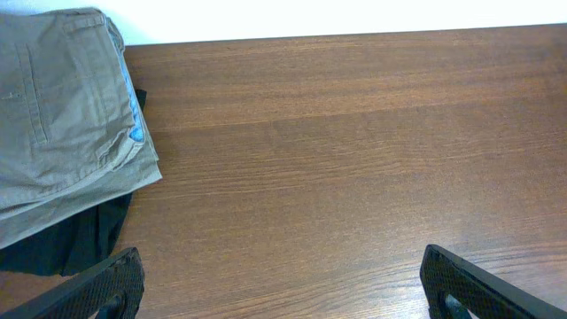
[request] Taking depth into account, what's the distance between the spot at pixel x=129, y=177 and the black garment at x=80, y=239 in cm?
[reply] 9.3
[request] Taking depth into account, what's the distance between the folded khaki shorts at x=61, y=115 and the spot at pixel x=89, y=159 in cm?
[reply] 6.7
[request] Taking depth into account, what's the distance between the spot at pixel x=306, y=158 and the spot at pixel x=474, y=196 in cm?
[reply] 27.2
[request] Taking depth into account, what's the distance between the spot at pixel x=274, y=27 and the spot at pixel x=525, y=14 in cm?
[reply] 47.6
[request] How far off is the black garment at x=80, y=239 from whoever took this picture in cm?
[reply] 34.5
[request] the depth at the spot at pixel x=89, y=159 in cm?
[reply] 33.5
